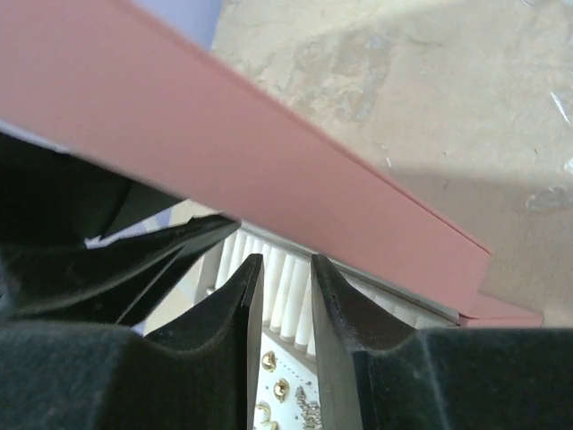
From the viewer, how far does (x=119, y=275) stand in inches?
5.86

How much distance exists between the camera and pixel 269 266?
0.28 meters

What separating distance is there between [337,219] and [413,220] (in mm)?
33

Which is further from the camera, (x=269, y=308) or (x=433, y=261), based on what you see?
(x=269, y=308)

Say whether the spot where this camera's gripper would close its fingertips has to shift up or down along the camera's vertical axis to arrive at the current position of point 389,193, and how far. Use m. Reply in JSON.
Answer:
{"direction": "up", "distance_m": 0.025}

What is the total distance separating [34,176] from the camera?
0.15 metres

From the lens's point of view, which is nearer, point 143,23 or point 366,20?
point 143,23

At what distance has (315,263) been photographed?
130mm

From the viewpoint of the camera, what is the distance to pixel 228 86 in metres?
0.10

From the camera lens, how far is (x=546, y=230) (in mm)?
203

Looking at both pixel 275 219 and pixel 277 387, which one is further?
pixel 277 387

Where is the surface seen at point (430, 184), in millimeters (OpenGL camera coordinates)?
(98, 20, -264)

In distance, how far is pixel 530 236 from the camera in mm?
209

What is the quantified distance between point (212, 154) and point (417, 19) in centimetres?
26.3

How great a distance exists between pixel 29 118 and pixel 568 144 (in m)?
0.24

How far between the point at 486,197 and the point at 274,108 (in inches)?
6.97

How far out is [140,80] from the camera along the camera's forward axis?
0.09 metres

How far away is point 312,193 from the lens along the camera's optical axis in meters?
0.12

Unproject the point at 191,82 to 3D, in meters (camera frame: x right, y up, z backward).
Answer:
(-0.023, 0.032, -0.095)

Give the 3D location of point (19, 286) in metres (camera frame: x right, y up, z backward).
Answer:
(-0.078, -0.021, -0.113)

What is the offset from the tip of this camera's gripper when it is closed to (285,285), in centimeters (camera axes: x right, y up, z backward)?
(-0.1, -2.9, -11.0)

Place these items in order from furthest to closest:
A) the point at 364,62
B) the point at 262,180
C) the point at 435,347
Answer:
1. the point at 364,62
2. the point at 262,180
3. the point at 435,347

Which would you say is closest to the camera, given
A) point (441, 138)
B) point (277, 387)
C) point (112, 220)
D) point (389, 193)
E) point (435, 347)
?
point (435, 347)

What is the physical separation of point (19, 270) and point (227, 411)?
0.09 metres

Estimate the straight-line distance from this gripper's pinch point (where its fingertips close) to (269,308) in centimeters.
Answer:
12.4

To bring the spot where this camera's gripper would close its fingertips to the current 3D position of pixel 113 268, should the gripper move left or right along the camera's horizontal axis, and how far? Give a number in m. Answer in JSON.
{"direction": "left", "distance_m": 0.066}

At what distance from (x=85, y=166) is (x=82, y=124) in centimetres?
8.9
